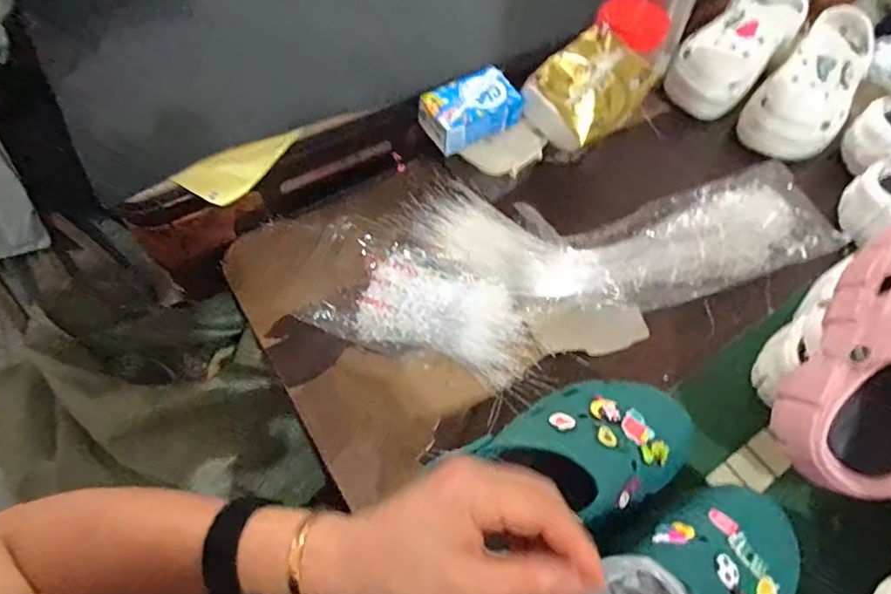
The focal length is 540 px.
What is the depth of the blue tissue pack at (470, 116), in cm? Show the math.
Edges: (426, 134), (516, 88)
Physical size ≈ 12.0 cm
Apparent size = √((516 - 426)² + (134 - 88)²) = 101 px
Depth = focal length × physical size / apparent size = 540 × 12.0 / 101 = 64.2 cm
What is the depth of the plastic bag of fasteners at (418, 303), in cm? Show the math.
Edges: (296, 314), (541, 355)
Physical size ≈ 26.7 cm
Apparent size = √((541 - 296)² + (355 - 314)²) = 248 px
Depth = focal length × physical size / apparent size = 540 × 26.7 / 248 = 58.1 cm
